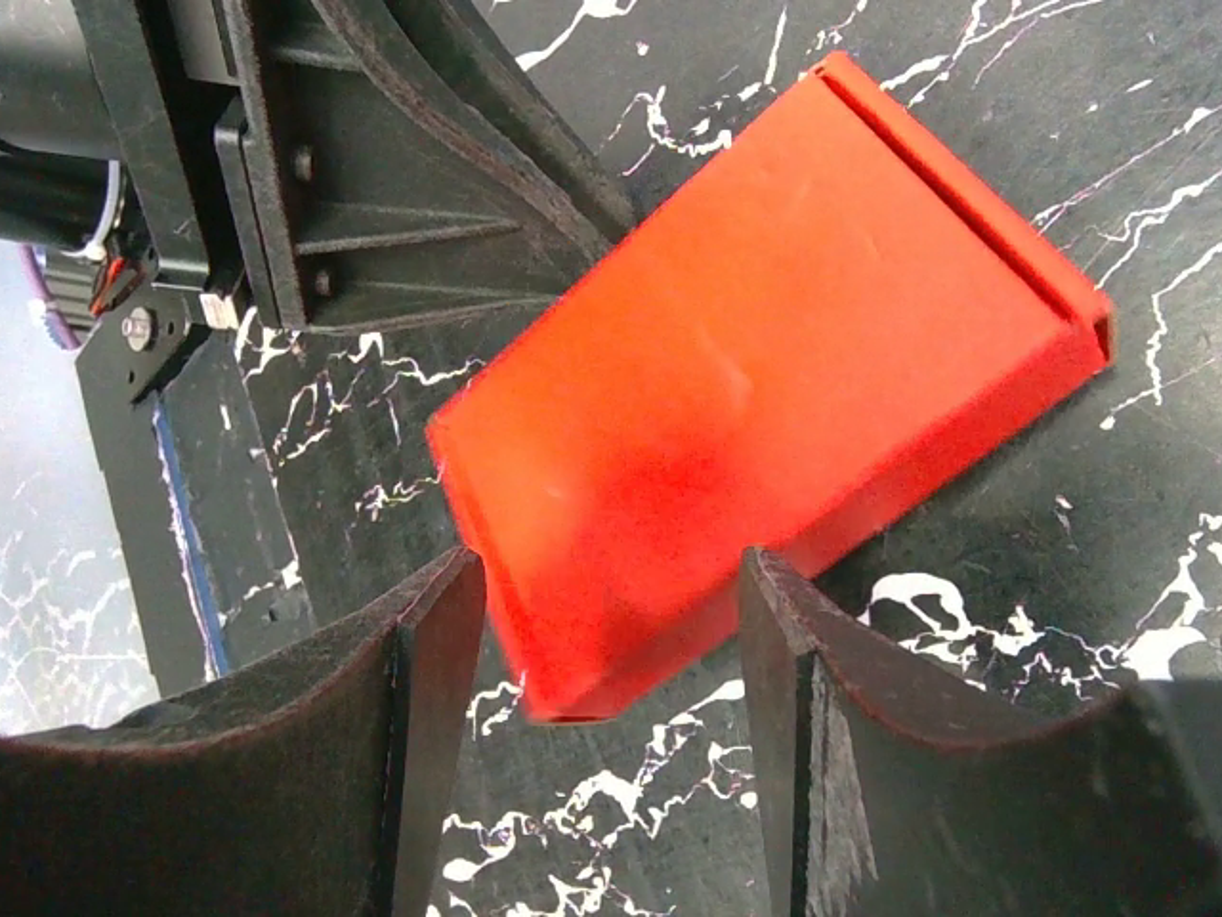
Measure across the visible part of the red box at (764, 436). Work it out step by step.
Actual size ≈ 8.1 cm
Edges: (619, 248), (851, 549)
Size in the image = √((851 - 619)² + (549 - 248)²) = 380 px
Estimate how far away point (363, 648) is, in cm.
9.3
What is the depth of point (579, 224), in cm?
19.0
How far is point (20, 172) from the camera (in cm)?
33.7
